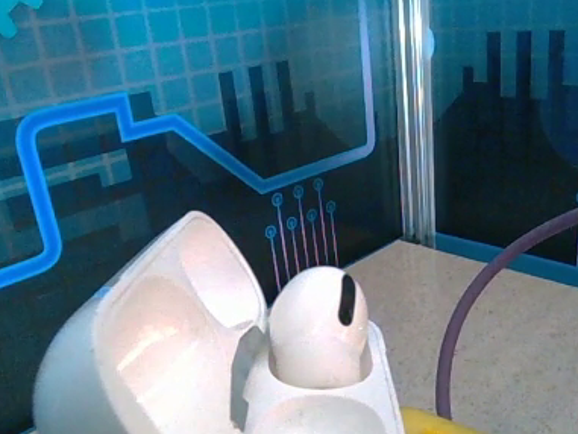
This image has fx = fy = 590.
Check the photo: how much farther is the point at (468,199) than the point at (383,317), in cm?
18.3 centimeters
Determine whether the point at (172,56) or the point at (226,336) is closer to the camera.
the point at (226,336)
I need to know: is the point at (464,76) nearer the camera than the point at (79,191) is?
no
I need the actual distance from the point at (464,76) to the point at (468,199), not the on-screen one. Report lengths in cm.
18.3 centimeters
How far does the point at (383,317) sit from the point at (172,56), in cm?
38.2 centimeters
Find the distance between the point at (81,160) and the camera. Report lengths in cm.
59.5 centimeters
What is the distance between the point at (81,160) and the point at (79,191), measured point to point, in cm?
3.2 centimeters
